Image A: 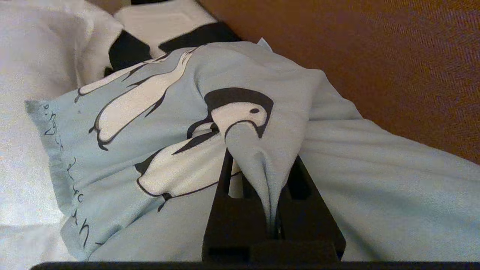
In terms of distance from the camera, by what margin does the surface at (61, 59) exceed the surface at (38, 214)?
by 236 millimetres
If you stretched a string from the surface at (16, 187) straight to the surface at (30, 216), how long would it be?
Approximately 61 millimetres.
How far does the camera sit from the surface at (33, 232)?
Approximately 458 millimetres.
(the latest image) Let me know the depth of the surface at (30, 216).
Around 457 millimetres.
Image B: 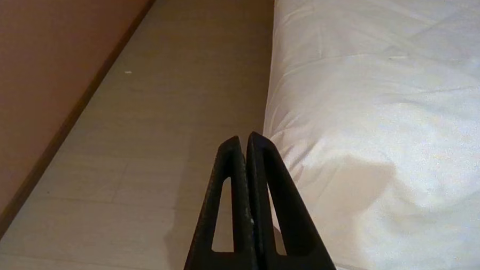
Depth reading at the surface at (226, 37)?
Approximately 1710 millimetres.
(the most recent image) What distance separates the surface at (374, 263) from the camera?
Roughly 476 millimetres from the viewpoint.
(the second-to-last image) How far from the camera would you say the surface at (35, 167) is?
472 millimetres, roughly.
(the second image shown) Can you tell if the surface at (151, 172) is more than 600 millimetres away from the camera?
yep
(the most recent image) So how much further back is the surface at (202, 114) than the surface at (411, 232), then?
841 millimetres, approximately.
